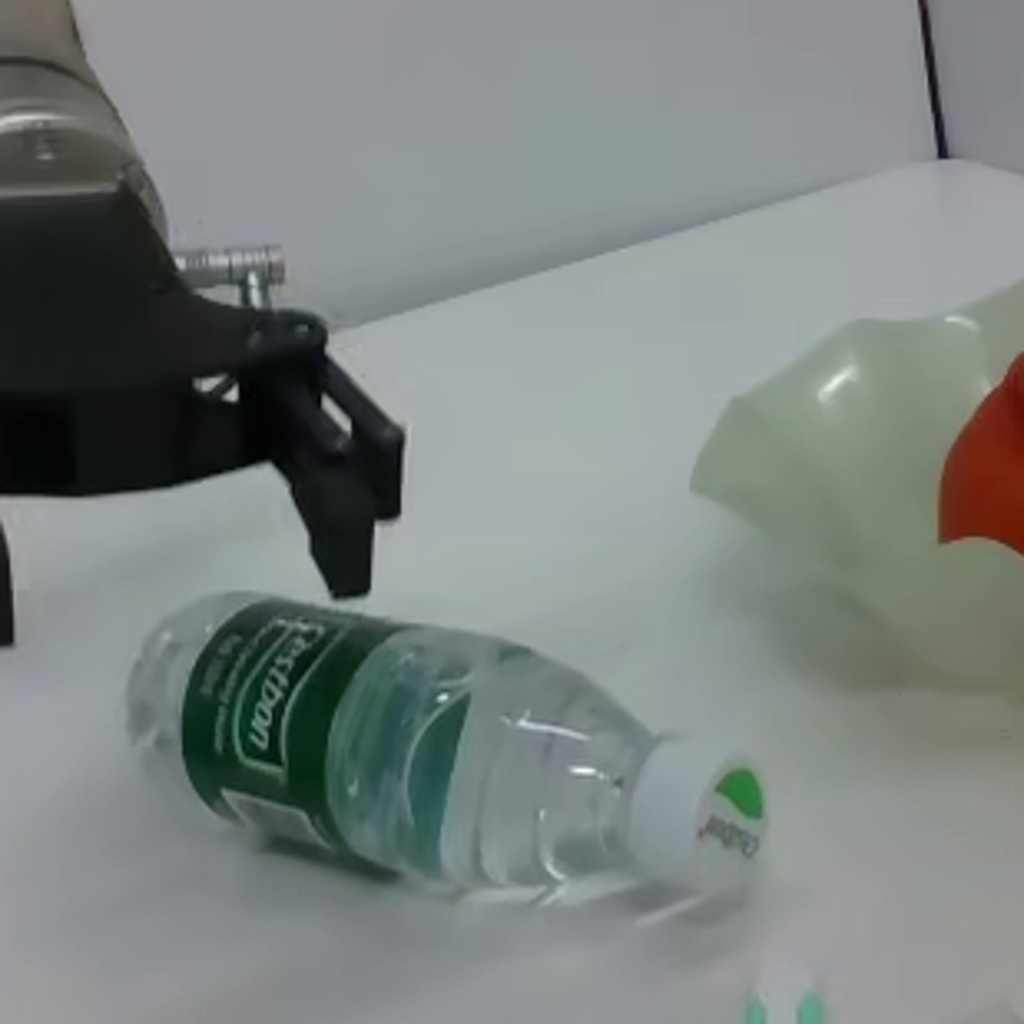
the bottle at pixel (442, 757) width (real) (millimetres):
59
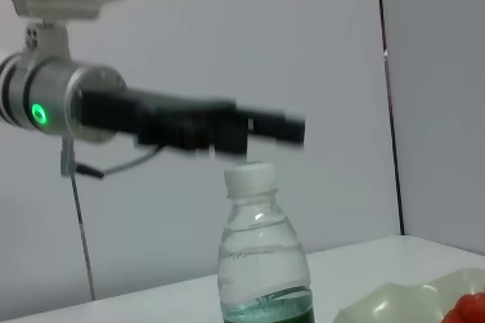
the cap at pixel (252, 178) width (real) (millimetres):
20
